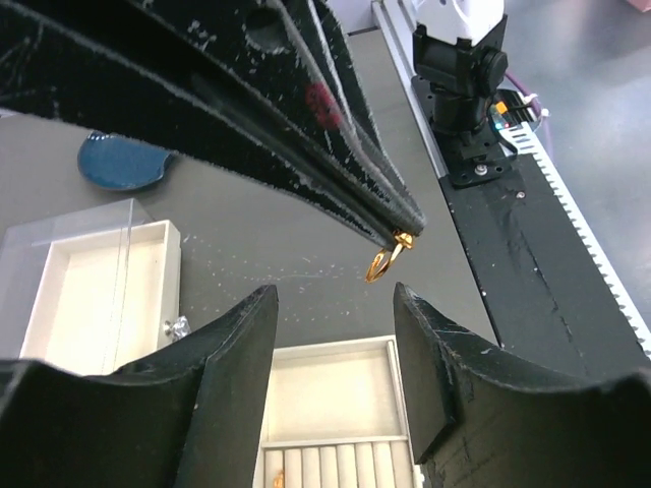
<question>What's the camera depth reading for pixel (363, 264)? (in cm) Digits only.</question>
<answer>43.2</answer>
<question>Along the viewing direction, how far away is pixel (370, 413)? (in cm) Digits only.</question>
<answer>35.5</answer>
<question>Along the viewing direction, how far away is pixel (471, 289)? (in cm) Digits only.</question>
<answer>40.0</answer>
<question>Which has the larger distance to the camera, pixel (270, 105) or pixel (403, 461)?</question>
<answer>pixel (403, 461)</answer>
<question>Q: distance between pixel (403, 461) and pixel (370, 413)? (in cm) Digits only.</question>
<answer>4.8</answer>
<question>From the viewpoint of this shot, is pixel (362, 360) under 89cm away?</question>
<answer>yes</answer>
<question>Give me the range from the camera to pixel (480, 326). (in cm) Digits only.</question>
<answer>38.0</answer>
